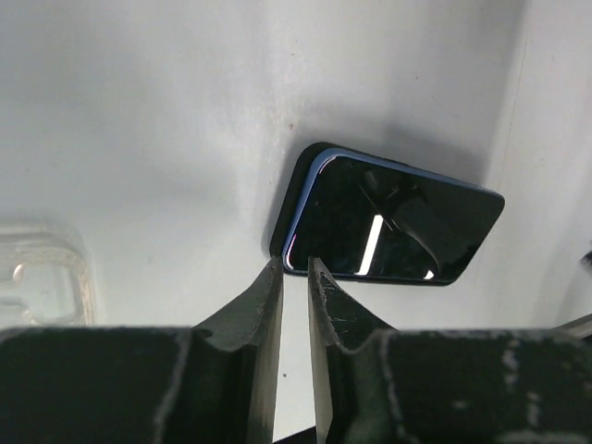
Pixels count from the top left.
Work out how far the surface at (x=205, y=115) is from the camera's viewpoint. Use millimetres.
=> 161
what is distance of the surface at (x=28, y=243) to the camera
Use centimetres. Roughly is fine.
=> 15
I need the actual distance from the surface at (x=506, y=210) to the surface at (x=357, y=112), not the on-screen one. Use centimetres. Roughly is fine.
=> 16
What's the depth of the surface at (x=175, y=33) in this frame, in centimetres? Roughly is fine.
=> 14
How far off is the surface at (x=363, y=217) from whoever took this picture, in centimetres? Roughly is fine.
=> 20
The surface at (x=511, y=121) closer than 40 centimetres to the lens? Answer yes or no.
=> Yes
